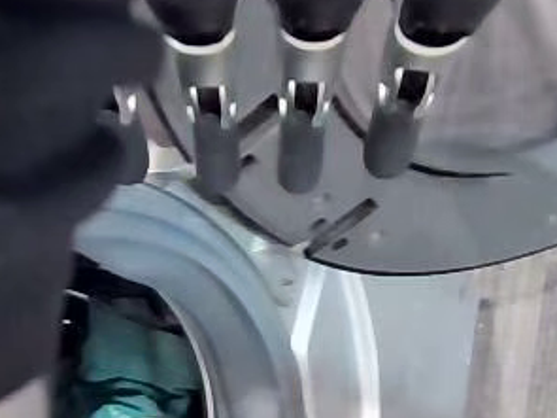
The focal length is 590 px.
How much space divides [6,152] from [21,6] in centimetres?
1.3

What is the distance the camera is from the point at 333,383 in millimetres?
432

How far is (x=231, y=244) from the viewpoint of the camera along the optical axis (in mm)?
396

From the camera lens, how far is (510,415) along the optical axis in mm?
641

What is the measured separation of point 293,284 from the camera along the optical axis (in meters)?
0.402

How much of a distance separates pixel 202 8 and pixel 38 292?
59 mm

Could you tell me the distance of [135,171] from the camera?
0.117 meters

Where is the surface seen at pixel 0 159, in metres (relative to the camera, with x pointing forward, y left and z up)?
(0.061, 0.027, 0.004)

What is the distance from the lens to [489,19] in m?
0.213

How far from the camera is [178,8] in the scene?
0.345 ft

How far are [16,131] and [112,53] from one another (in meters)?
0.013

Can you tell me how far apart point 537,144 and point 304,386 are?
249mm

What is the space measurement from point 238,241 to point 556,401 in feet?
1.475

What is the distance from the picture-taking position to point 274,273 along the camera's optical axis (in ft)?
1.313

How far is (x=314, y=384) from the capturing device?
43.5cm

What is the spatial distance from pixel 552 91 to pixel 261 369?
27.1 cm

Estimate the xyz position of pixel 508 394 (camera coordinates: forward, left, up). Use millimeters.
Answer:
(655, -268, -214)

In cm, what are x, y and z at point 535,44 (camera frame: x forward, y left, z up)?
(21.5, -8.9, 5.6)
